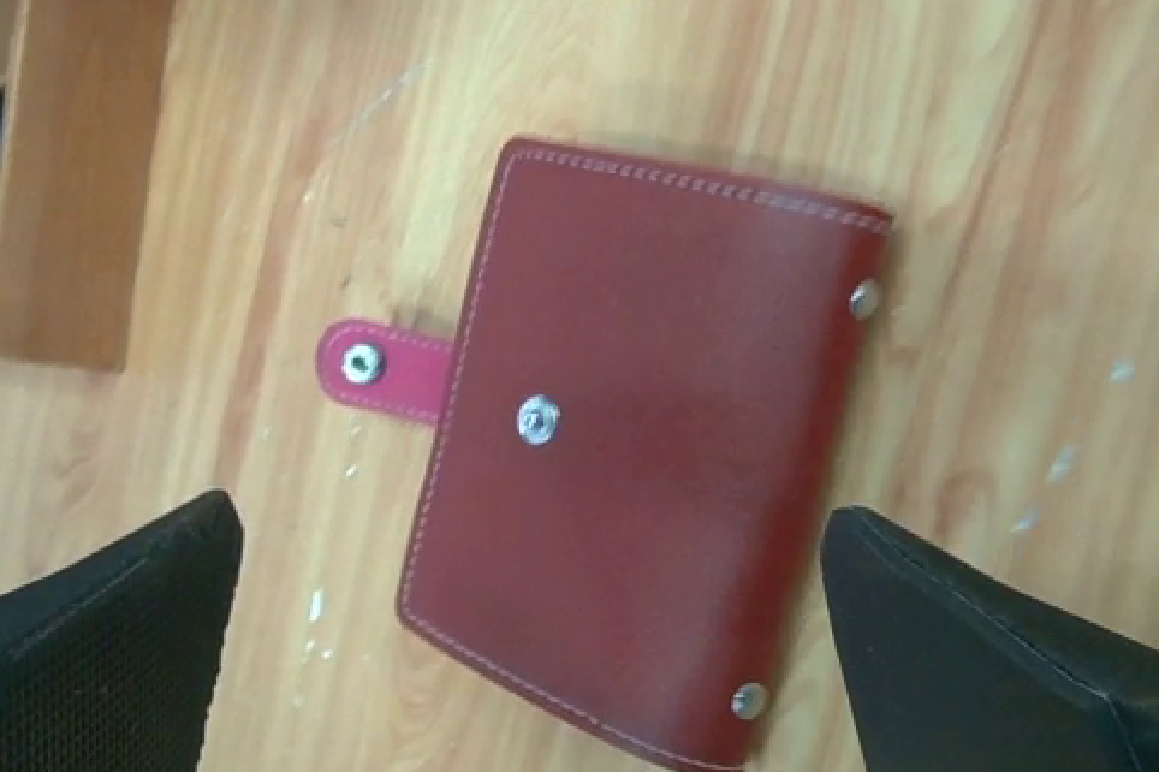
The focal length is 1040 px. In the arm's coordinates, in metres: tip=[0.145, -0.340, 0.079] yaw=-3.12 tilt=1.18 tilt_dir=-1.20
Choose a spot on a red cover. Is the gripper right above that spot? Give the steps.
Red cover: at (607, 554)
Going straight down, the gripper lands at: (693, 538)
Offset right in the image ≈ -0.017 m
Offset up in the image ≈ -0.003 m
Image right, in the arm's axes = (cos(yaw), sin(yaw)) = (cos(-3.12), sin(-3.12)) = (-1.000, -0.022)
Image up, in the arm's axes = (-sin(yaw), cos(yaw)) = (0.022, -1.000)
Move = offset right × image right + offset up × image up = -0.017 × (-1.000, -0.022) + (-0.003) × (0.022, -1.000) = (0.017, 0.003) m
Target = tip + move = (0.145, -0.340) + (0.017, 0.003) = (0.162, -0.337) m
Length of the move = √(0.017² + 0.003²) = 0.017 m
Lined up (within 0.02 m)? 0.017 < 0.02, so yes
